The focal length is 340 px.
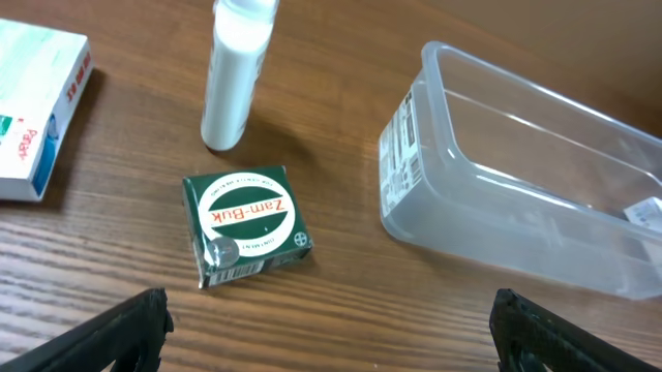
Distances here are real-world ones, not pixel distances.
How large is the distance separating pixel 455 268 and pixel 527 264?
2.50 inches

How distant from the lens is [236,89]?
0.648ft

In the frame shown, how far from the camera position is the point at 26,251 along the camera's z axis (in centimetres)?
16.8

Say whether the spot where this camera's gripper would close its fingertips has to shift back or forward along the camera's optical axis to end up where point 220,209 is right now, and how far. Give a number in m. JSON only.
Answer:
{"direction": "forward", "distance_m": 0.094}

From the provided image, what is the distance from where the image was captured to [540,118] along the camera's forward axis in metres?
0.279

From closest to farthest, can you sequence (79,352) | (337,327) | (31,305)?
(79,352) < (31,305) < (337,327)

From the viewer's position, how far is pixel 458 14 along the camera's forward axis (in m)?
0.580

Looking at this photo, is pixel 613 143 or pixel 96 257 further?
pixel 613 143

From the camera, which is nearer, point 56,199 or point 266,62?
point 56,199

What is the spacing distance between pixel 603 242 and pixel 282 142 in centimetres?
24.5

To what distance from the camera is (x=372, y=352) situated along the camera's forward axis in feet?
0.674

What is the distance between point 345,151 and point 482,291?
0.159 metres

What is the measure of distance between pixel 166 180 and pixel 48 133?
65mm

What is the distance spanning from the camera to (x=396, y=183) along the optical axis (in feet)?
0.804

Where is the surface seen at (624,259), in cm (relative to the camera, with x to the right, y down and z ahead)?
(22.4, 5.6, 25.5)

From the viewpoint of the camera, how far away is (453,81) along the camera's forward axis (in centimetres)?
25.3

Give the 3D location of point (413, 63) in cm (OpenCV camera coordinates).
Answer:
(10.5, -15.9, 43.2)

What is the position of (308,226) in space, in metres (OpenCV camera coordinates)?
(-0.017, 0.028, 0.238)

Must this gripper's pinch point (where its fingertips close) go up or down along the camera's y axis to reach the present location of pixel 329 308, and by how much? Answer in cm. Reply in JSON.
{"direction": "down", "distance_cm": 4.3}

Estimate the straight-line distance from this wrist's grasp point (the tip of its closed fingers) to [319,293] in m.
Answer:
0.124

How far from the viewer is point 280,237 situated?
193mm

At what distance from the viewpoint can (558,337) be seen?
68 millimetres

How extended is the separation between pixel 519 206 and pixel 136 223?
0.752ft

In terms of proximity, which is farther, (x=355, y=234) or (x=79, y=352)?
(x=355, y=234)

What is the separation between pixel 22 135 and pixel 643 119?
36.29 inches

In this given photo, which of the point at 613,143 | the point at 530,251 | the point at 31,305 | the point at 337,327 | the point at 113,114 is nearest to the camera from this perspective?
the point at 31,305

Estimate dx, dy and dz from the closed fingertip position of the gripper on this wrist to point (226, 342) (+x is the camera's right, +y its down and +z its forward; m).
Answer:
(-0.056, 0.050, 0.084)
